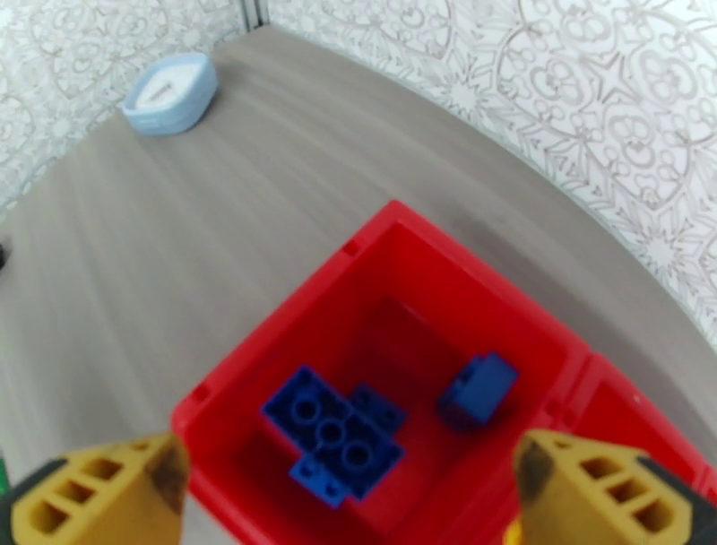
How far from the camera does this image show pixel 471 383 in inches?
6.54

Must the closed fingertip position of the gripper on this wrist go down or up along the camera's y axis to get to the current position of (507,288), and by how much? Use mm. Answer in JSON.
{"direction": "up", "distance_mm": 43}

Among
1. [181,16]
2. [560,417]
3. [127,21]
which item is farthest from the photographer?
[181,16]

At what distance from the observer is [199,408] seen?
13.5 centimetres

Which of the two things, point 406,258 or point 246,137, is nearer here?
point 406,258

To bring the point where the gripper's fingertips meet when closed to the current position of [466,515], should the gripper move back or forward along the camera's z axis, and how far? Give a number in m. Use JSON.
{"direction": "forward", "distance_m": 0.025}

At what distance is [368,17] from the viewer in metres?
0.334

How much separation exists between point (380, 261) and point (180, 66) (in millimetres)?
319

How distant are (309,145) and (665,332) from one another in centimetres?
34.5

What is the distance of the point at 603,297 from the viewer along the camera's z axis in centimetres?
23.8

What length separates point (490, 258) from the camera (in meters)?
0.253

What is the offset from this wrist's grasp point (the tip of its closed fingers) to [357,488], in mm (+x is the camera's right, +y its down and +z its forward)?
(-2, 48, 60)

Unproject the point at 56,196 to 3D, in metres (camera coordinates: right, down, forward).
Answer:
(-0.326, -0.085, 0.295)

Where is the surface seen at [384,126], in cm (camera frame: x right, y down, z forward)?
(2.5, -13.1, 31.4)

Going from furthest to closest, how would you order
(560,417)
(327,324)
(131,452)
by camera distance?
(327,324) > (560,417) > (131,452)

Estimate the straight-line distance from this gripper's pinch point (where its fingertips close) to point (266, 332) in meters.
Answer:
0.076

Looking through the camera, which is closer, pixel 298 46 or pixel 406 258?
pixel 406 258

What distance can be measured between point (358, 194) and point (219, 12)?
403mm

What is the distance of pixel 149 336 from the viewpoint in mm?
229

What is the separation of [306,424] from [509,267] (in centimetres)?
17.4

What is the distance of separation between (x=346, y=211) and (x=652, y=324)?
26.7cm

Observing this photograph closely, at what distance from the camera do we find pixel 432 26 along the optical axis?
289mm

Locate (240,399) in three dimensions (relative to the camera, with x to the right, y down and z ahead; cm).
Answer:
(-5.2, 5.6, 15.6)

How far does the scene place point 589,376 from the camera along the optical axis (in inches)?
5.33

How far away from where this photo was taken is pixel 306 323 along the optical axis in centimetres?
16.3

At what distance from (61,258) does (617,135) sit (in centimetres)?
49.1
